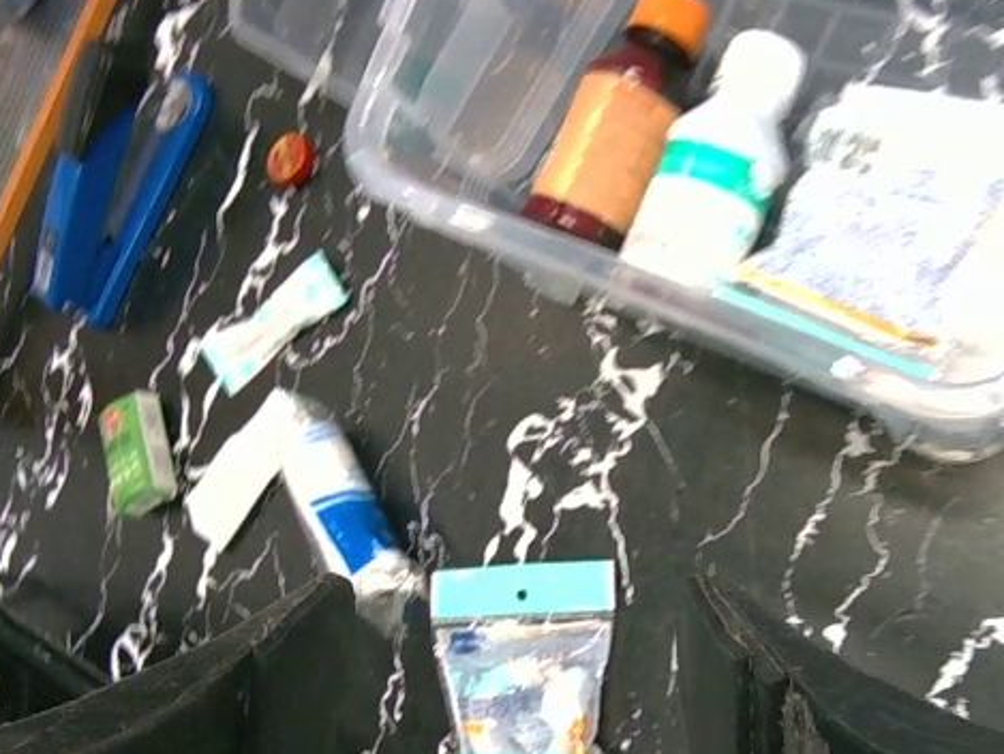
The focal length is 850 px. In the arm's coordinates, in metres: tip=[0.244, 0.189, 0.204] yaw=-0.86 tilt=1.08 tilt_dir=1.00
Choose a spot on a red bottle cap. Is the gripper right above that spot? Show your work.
Red bottle cap: at (294, 155)
Going straight down, the gripper lands at: (761, 597)
Error right in the image: about -0.226 m
Error up in the image: about 0.222 m
Image right, in the arm's axes = (cos(yaw), sin(yaw)) = (cos(-0.86), sin(-0.86)) = (0.652, -0.758)
Image up, in the arm's axes = (-sin(yaw), cos(yaw)) = (0.758, 0.652)
Move = error right * image right + error up * image up = -0.226 * (0.652, -0.758) + 0.222 * (0.758, 0.652) = (0.021, 0.316) m
New position = tip + move = (0.244, 0.189) + (0.021, 0.316) = (0.265, 0.505) m
Distance to move = sqrt(0.021^2 + 0.316^2) = 0.317 m
Lined up (within 0.02 m)? 0.317 >= 0.02, so no
